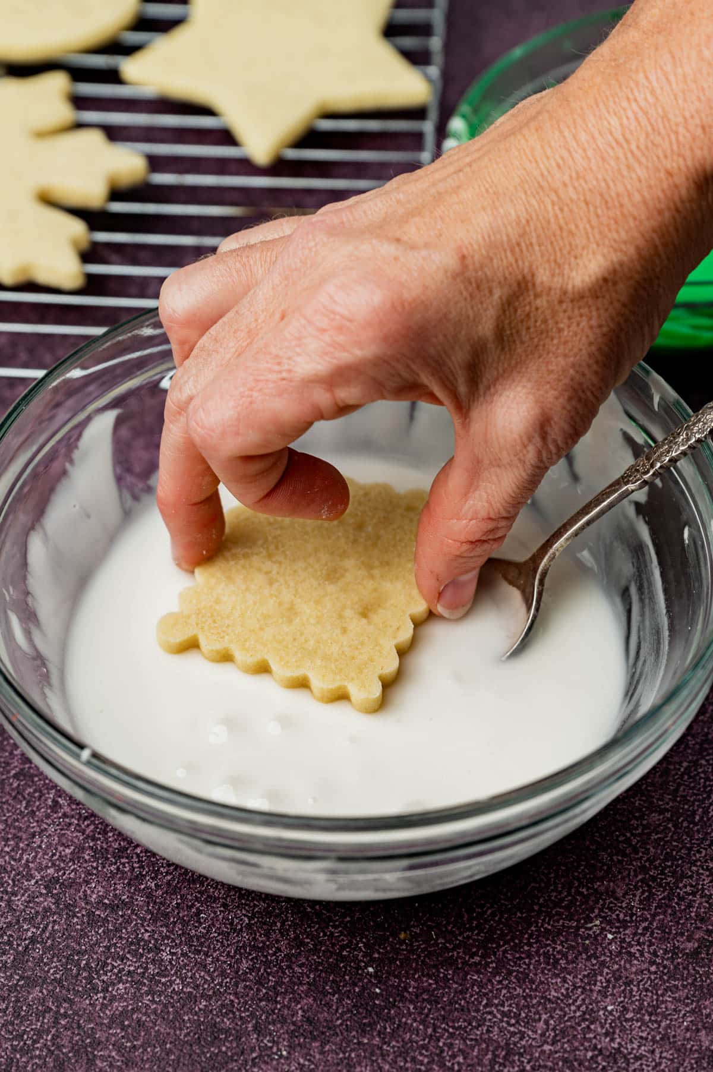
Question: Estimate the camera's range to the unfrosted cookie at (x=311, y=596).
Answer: Maybe 439 millimeters.

